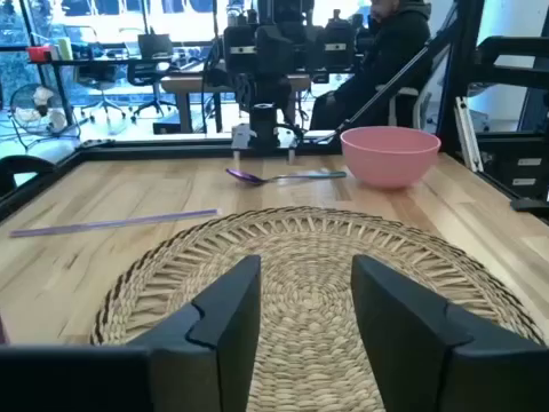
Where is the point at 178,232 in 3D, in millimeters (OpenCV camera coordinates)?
(-119, 34, 463)

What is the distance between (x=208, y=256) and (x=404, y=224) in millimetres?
248

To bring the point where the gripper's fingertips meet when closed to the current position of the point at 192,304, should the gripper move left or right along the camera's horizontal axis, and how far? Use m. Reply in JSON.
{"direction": "left", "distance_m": 0.026}

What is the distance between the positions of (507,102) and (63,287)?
4387mm

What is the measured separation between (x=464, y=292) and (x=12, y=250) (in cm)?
51.5

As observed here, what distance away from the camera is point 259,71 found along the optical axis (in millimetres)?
550

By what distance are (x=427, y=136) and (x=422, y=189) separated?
9.3 centimetres

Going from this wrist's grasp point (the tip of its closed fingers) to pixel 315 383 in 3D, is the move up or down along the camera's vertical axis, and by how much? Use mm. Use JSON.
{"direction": "down", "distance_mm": 110}

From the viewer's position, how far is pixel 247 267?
0.096 metres

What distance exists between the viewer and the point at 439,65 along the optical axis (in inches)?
28.05

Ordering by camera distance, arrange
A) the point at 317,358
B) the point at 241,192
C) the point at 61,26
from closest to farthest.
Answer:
1. the point at 317,358
2. the point at 241,192
3. the point at 61,26

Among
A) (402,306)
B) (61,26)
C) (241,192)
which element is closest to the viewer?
(402,306)

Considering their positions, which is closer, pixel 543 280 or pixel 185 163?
pixel 543 280

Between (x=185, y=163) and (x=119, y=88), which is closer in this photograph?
(x=185, y=163)

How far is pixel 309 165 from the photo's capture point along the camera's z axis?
2.303ft

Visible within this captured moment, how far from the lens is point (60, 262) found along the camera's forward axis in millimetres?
421

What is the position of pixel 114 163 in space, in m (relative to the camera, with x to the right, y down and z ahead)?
(-0.322, -0.086, 0.745)

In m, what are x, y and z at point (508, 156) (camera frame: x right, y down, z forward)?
(0.477, -0.101, 0.750)

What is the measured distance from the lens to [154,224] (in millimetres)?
500

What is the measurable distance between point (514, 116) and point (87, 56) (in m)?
4.644

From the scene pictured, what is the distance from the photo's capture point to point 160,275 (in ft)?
1.279

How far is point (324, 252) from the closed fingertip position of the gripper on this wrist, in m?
0.317

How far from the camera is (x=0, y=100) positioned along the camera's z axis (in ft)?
14.441

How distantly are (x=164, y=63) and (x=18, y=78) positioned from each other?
69.23 inches

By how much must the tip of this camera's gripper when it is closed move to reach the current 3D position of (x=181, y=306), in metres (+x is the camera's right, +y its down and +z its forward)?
(-0.098, 0.074, 0.237)

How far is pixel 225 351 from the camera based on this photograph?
0.208ft
